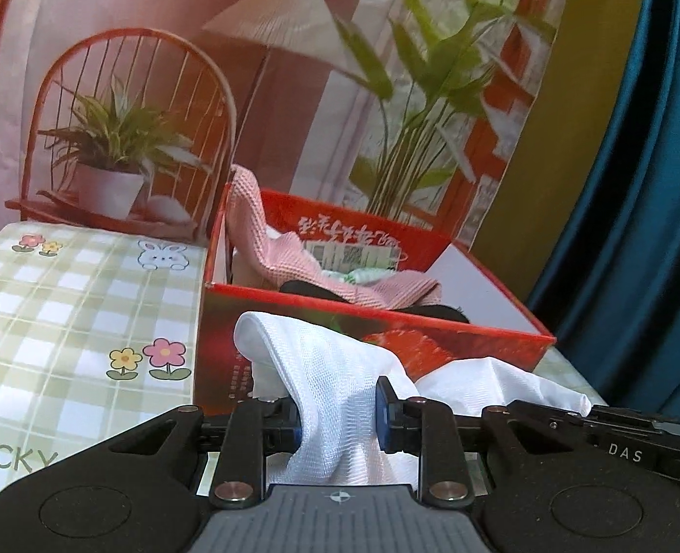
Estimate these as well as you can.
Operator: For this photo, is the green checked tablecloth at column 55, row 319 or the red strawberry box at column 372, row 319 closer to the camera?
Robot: The red strawberry box.
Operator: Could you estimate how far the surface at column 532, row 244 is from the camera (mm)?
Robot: 769 mm.
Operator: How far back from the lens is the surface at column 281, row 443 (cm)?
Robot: 9.4 cm.
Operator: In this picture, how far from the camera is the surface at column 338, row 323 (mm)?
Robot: 225 mm.
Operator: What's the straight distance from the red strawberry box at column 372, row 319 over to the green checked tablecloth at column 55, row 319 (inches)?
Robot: 11.8 in.
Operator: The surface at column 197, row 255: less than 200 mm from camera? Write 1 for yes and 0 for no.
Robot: 0
